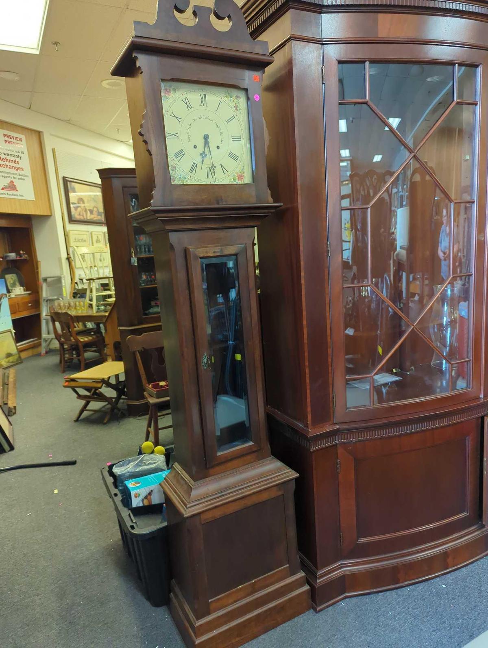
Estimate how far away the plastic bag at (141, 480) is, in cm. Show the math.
Endpoints: (110, 470), (168, 470)
Physical span: about 28.3 cm
Span in pixels = 168 - 110 = 58 px
Focal length: about 410 px
Depth = focal length * physical span / span in pixels = 410 * 28.3 / 58 = 200.1 cm
